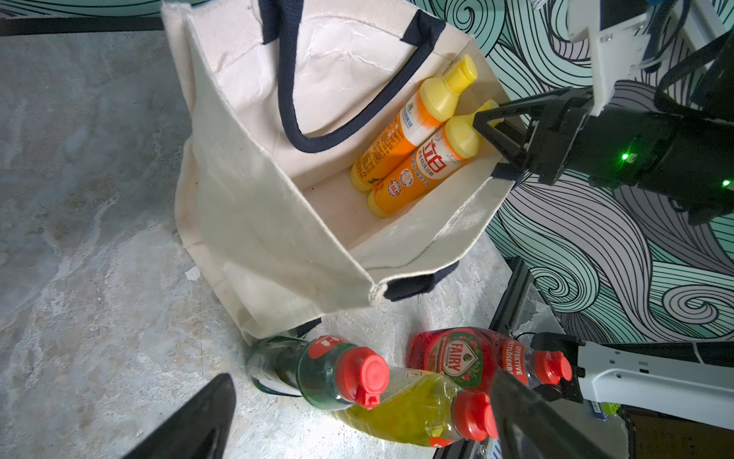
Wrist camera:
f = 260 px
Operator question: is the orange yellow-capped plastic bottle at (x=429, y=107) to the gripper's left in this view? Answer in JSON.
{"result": false}
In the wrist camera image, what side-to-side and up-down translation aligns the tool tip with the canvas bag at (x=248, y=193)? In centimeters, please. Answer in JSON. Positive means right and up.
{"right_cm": -6, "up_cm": 4}
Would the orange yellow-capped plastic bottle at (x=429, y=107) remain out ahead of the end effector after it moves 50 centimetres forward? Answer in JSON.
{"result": false}
